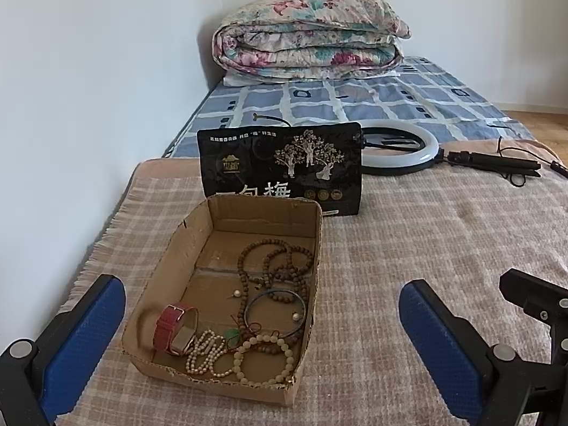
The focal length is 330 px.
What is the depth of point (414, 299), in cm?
9.5
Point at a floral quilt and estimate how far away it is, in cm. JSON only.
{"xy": [310, 35], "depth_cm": 112.8}
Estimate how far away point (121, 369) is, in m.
0.31
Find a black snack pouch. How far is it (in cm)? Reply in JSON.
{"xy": [316, 162], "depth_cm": 47.4}
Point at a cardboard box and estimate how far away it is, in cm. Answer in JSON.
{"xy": [196, 272], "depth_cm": 42.8}
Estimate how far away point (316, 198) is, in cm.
48.8
